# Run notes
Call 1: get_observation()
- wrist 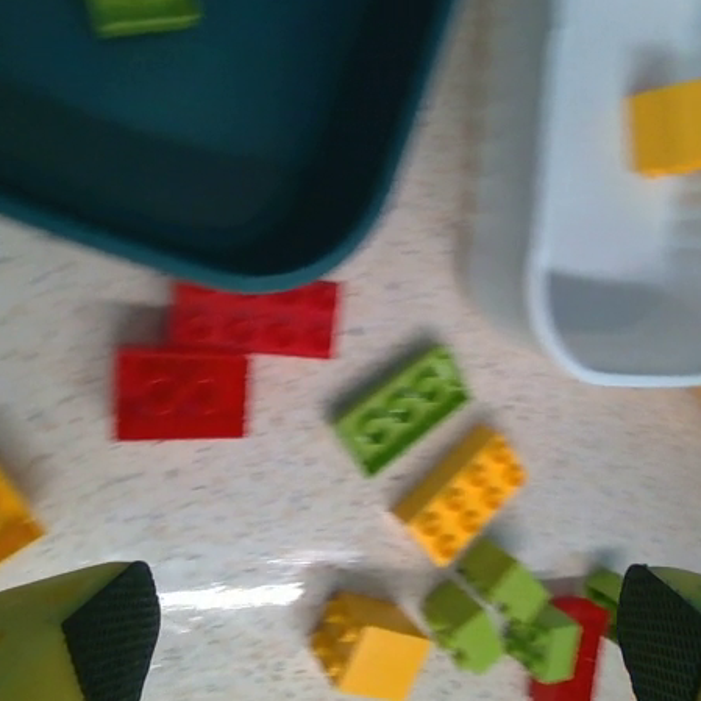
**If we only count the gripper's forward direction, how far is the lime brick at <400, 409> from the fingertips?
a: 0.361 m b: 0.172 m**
b: 0.172 m

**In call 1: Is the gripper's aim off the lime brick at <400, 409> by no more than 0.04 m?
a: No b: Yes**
a: No

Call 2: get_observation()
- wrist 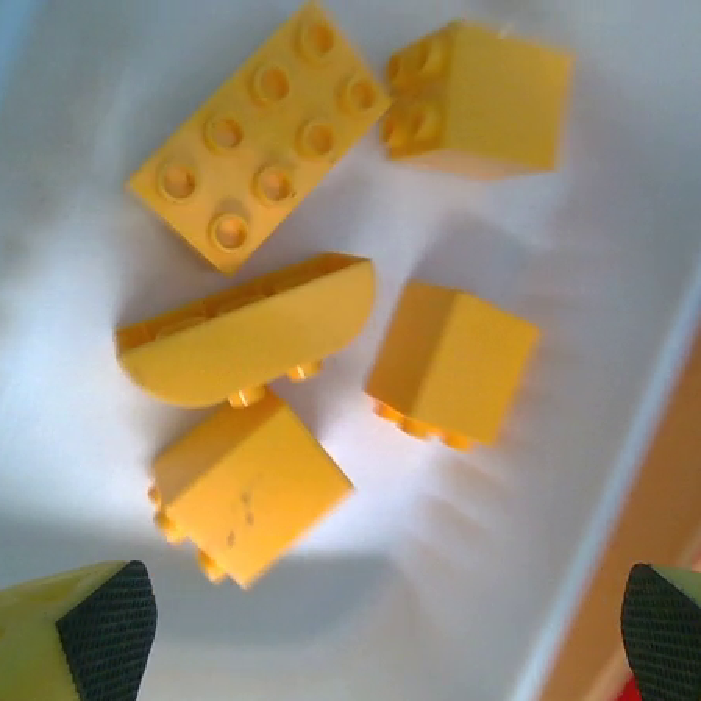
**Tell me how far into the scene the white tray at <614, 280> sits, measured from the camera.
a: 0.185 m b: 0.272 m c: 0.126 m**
a: 0.185 m

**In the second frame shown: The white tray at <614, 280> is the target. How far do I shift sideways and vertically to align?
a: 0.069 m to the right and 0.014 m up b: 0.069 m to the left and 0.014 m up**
a: 0.069 m to the right and 0.014 m up

